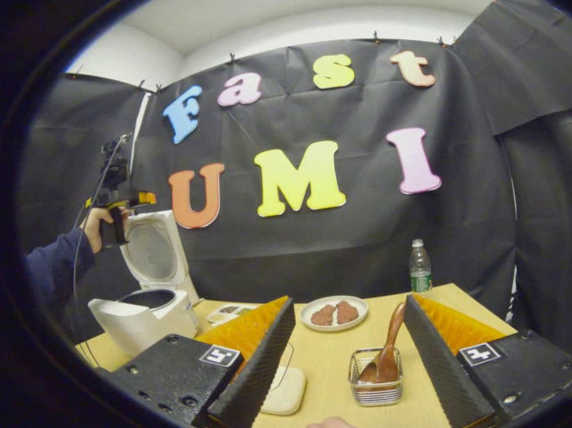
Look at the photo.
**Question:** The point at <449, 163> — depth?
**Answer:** About 66.0 centimeters.

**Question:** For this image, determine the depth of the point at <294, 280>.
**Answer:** About 83.5 centimeters.

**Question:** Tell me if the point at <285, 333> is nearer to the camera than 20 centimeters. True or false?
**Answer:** True.

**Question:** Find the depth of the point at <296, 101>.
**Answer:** About 85.4 centimeters.

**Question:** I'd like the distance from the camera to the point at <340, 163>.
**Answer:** About 80.5 centimeters.

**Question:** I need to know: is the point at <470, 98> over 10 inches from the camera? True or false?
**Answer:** True.

